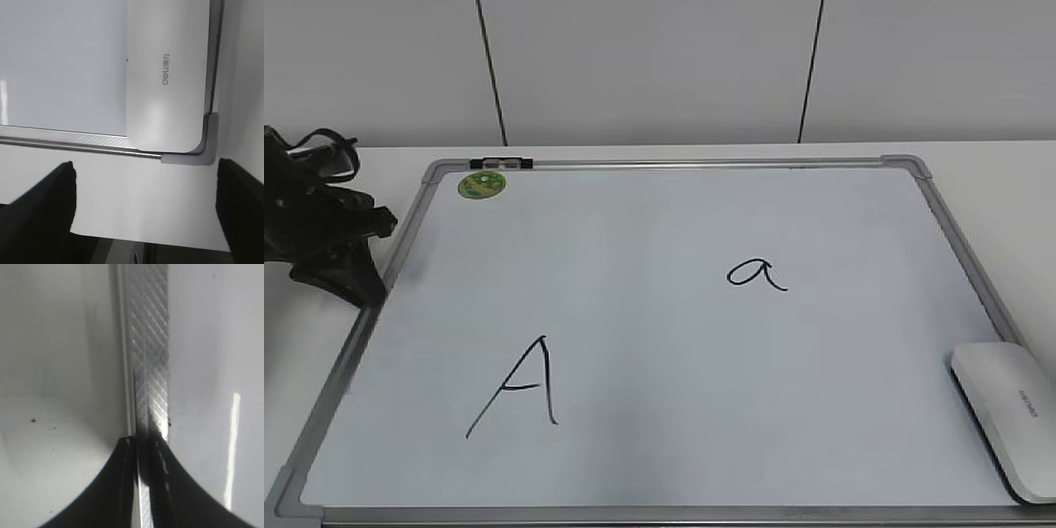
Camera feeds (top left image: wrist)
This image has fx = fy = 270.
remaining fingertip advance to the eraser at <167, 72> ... 11 cm
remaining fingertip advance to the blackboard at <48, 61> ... 15 cm
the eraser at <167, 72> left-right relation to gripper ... right
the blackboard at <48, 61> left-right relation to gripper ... left
